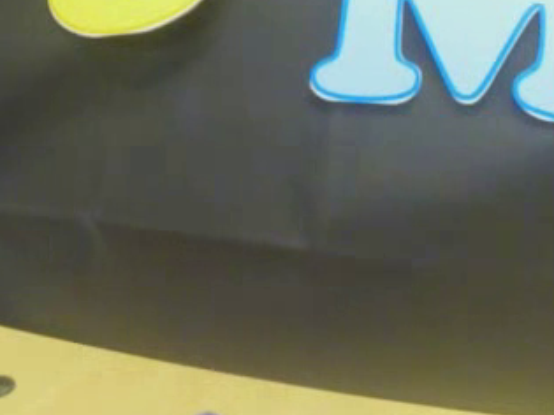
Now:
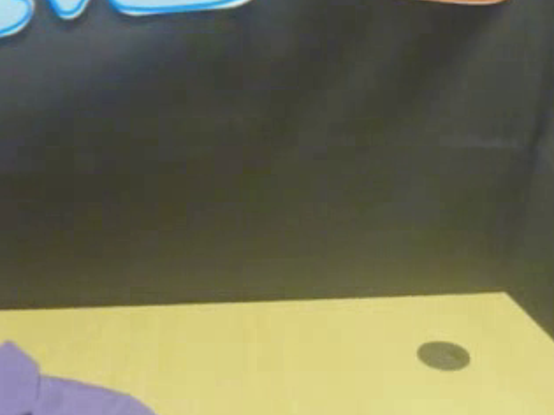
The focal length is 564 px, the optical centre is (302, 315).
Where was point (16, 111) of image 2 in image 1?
[389, 191]
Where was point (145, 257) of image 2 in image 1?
[490, 366]
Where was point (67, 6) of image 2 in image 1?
[464, 88]
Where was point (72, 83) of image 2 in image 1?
[454, 174]
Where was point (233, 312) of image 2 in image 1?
out of view
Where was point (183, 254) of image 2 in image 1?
[529, 369]
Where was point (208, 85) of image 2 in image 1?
out of view
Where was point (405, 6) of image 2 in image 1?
out of view
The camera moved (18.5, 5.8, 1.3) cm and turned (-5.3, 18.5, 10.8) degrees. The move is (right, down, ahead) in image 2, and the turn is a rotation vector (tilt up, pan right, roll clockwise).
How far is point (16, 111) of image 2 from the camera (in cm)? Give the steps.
In image 1: (389, 191)
Lens distortion: too large to triangulate
Estimated depth ≈ 51.0 cm
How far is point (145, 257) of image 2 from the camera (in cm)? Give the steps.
In image 1: (490, 366)
Lens distortion: too large to triangulate
Estimated depth ≈ 60.6 cm
